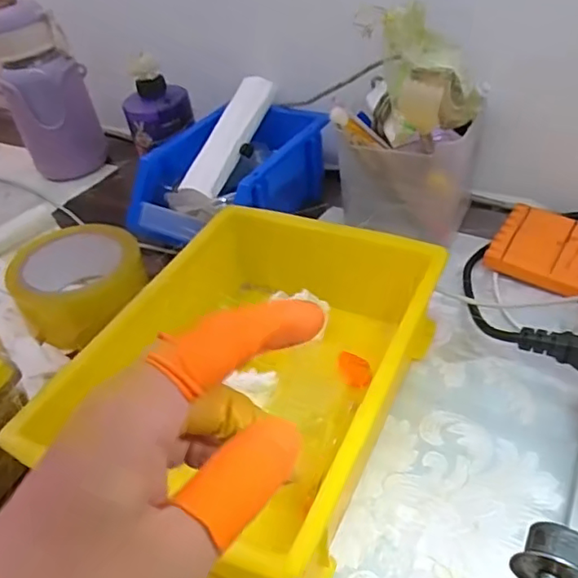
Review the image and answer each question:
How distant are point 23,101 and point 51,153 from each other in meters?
0.062

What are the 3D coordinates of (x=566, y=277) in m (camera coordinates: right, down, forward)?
(0.210, -0.009, 0.440)

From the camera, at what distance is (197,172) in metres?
0.529

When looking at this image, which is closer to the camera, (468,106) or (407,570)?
(407,570)

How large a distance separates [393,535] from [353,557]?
26mm

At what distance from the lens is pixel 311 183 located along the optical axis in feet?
1.842

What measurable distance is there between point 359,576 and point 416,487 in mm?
63

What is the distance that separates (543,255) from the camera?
45.6 cm

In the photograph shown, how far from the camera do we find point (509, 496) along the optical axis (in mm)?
330

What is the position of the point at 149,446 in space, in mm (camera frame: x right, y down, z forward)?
(-37, 42, 155)

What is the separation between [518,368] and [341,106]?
0.227 m

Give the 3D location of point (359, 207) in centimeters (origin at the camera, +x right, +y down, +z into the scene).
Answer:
(6.3, -7.3, 51.8)

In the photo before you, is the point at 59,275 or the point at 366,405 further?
the point at 59,275

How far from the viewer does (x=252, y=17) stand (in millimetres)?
617

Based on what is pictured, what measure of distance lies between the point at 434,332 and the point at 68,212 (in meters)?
0.432

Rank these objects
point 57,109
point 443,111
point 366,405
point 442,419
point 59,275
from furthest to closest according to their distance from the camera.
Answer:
point 57,109 > point 59,275 > point 443,111 > point 442,419 > point 366,405

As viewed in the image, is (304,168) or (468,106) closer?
(468,106)

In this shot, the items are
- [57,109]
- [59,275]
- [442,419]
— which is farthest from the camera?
[57,109]

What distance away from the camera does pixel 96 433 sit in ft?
0.495

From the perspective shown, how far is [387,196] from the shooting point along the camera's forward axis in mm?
502

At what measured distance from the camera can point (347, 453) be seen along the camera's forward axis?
10.94 inches

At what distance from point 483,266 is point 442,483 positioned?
0.661ft

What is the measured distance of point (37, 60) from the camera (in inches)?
24.09
